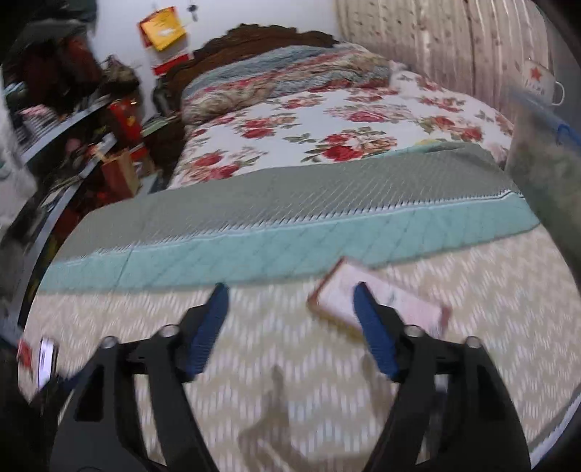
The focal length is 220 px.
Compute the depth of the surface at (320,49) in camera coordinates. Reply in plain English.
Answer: The range from the camera to the surface at (320,49) is 145 cm.
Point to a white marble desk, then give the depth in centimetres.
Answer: This image doesn't seem to have a white marble desk in it.
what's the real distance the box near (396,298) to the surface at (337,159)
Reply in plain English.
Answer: As the crow flies, the box near (396,298) to the surface at (337,159) is 41 cm.
